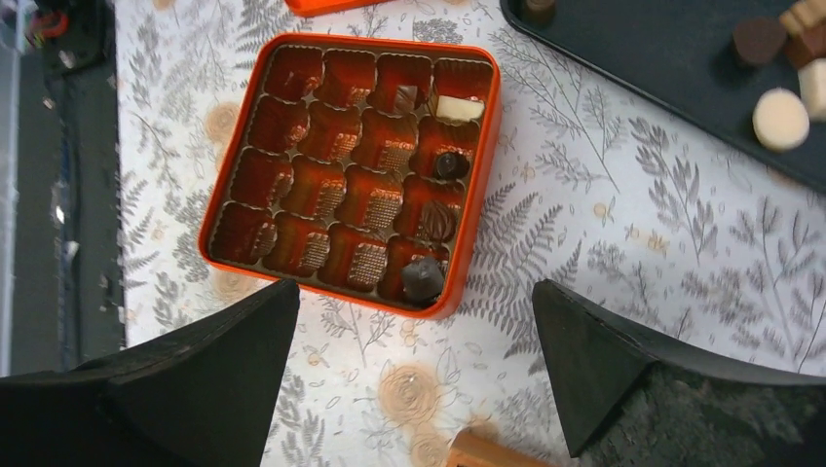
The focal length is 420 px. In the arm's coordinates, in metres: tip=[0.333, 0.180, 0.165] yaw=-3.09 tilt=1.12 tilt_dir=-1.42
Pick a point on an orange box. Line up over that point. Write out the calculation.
Orange box: pixel (328, 192)
Where the gripper would land: (463, 315)
Gap right in the picture ≈ -0.095 m
Gap up in the picture ≈ 0.091 m
Picture right, in the arm's axes = (cos(yaw), sin(yaw)) = (cos(-3.09), sin(-3.09)) = (-0.999, -0.052)
Picture up, in the arm's axes = (-sin(yaw), cos(yaw)) = (0.052, -0.999)
Move = gap right · picture right + gap up · picture up = -0.095 · (-0.999, -0.052) + 0.091 · (0.052, -0.999) = (0.100, -0.086) m
New position = tip + move = (0.333, 0.180) + (0.100, -0.086) = (0.433, 0.094) m
Distance to move = √(0.100² + (-0.086)²) = 0.132 m
Lined up before the move (within 0.02 m)? 0.132 ≥ 0.02, so no
